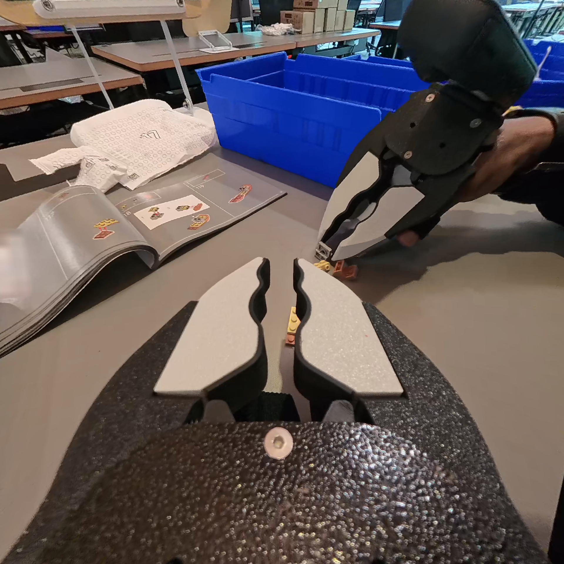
Measured from the camera, the farther of the surface at (132, 300) and the surface at (473, 136) is the surface at (132, 300).
The camera sees the surface at (15, 31) at a depth of 237.2 cm.
Of the surface at (77, 75) and the surface at (424, 227), the one nearer the lens is the surface at (424, 227).
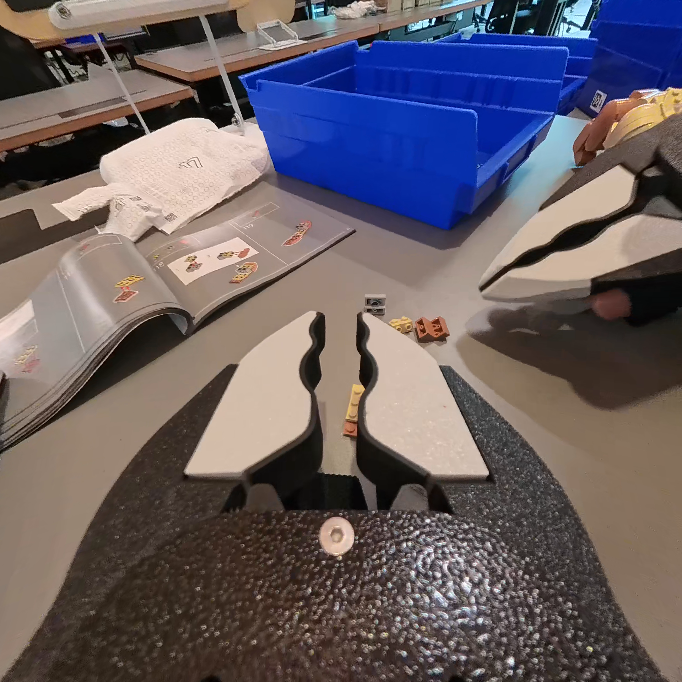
Measured from the camera, the farther of the surface at (561, 76) and the surface at (280, 375) is the surface at (561, 76).
The camera sees the surface at (416, 157) at a depth of 25.5 cm.
Of the surface at (95, 482) and the surface at (13, 412), the one nearer the lens is the surface at (95, 482).
